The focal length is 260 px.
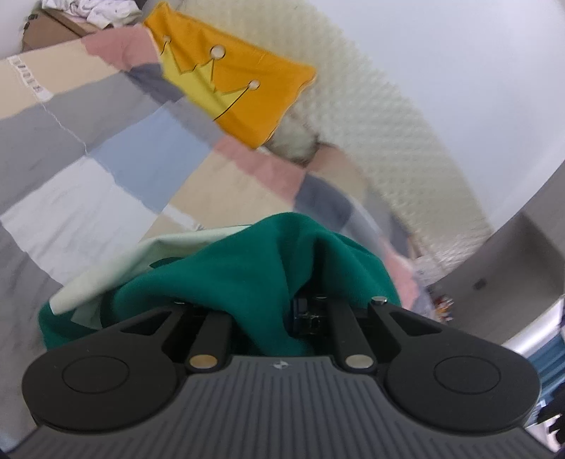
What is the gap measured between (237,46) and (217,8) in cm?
23.4

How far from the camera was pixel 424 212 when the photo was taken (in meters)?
1.07

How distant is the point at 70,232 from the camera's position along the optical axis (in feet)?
0.79

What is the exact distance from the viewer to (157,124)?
496mm

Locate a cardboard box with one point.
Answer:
[52,31]

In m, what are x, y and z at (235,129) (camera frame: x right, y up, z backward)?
(-0.134, 0.264, -0.722)

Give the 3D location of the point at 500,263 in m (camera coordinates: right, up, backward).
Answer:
(1.380, -0.265, -1.223)

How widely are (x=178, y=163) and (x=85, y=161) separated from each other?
7.59 inches

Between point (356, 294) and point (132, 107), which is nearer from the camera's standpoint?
point (356, 294)

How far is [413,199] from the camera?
1042mm

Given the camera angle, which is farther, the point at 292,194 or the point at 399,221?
the point at 399,221

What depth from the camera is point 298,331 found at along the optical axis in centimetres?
9.5

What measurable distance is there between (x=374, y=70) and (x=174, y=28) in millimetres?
717

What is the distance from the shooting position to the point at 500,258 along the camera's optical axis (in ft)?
3.96

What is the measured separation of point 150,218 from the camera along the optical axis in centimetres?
35.6

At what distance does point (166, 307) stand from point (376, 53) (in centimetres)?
109.2

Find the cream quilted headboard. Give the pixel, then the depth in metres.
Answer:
(387, 133), 0.926 metres

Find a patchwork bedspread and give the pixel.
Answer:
[106, 169]

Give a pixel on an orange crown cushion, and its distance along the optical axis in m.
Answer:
(240, 88), 0.716 m

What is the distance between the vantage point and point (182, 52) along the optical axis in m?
0.65

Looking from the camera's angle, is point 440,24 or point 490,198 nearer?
point 440,24

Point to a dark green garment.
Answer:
(247, 271)
